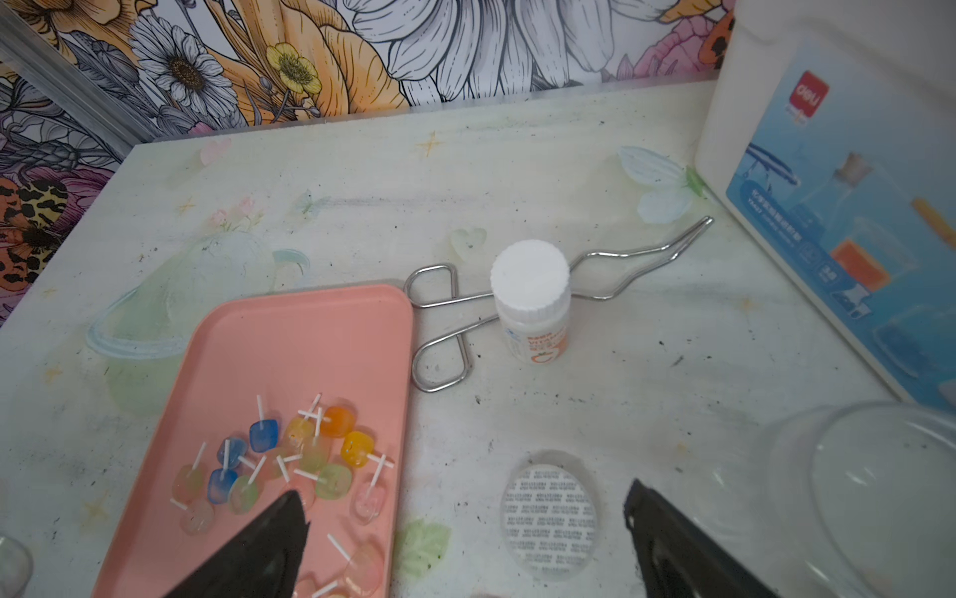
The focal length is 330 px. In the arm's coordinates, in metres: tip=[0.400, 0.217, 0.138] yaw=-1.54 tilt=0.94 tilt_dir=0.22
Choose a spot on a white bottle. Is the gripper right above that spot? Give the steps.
White bottle: pixel (529, 268)
Where the gripper would land: (520, 496)
Gap right in the image ≈ 0.019 m
Gap up in the image ≈ 0.101 m
Image right, in the arm's axes = (cos(yaw), sin(yaw)) = (cos(-1.54), sin(-1.54)) = (0.031, -1.000)
Image up, in the arm's axes = (-sin(yaw), cos(yaw)) = (1.000, 0.031)
Move = gap right · image right + gap up · image up = 0.019 · (0.031, -1.000) + 0.101 · (1.000, 0.031) = (0.102, -0.016) m
New position = tip + move = (0.400, 0.217) + (0.102, -0.016) = (0.502, 0.201) m
Distance to move = √(0.102² + (-0.016)²) = 0.103 m
Lined up (within 0.02 m)? 0.103 ≥ 0.02, so no
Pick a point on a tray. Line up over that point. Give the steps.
Tray: pixel (297, 345)
Where the gripper would land: (520, 496)
Gap right in the image ≈ -0.189 m
Gap up in the image ≈ 0.107 m
Image right, in the arm's axes = (cos(yaw), sin(yaw)) = (cos(-1.54), sin(-1.54)) = (0.031, -1.000)
Image up, in the arm's axes = (-sin(yaw), cos(yaw)) = (1.000, 0.031)
Move = gap right · image right + gap up · image up = -0.189 · (0.031, -1.000) + 0.107 · (1.000, 0.031) = (0.101, 0.192) m
New position = tip + move = (0.400, 0.217) + (0.101, 0.192) = (0.501, 0.409) m
Distance to move = √(0.101² + 0.192²) = 0.217 m
Lined up already (within 0.02 m)? 0.217 ≥ 0.02, so no
